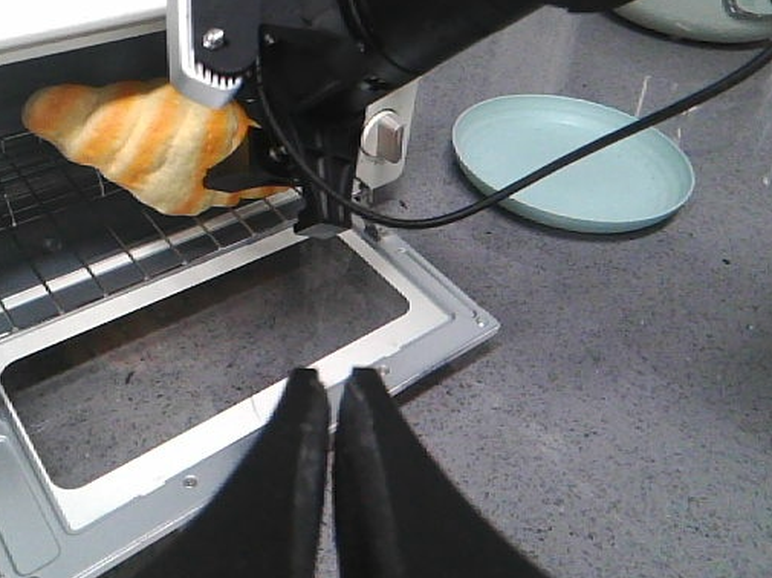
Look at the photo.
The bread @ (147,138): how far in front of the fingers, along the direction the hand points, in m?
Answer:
0.275m
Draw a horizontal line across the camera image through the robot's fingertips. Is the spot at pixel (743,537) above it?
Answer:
no
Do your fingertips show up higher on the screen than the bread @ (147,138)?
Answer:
no
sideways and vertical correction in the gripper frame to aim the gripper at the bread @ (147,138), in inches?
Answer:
3.6in left, 1.1in down
